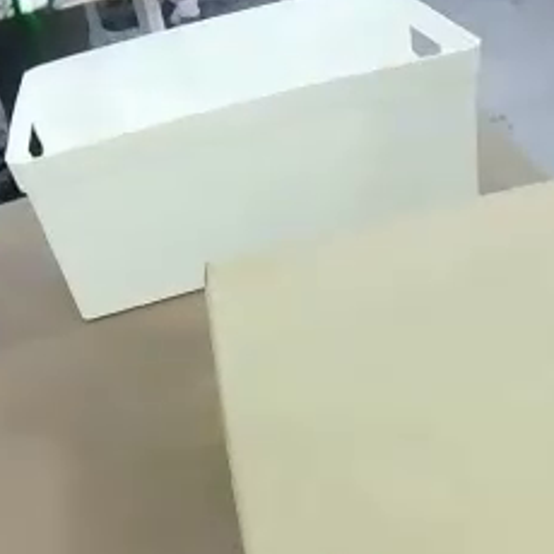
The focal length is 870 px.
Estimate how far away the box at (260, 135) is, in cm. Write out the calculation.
Physical span ≈ 32.9 cm
Opposite edges: (35, 202), (474, 73)
Span in the image = √((474 - 35)² + (202 - 73)²) = 458 px
Depth = focal length · physical span / span in the image = 870 · 32.9 / 458 = 62.5 cm
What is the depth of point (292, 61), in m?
0.795
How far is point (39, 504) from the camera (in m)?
0.509
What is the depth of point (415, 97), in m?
0.604
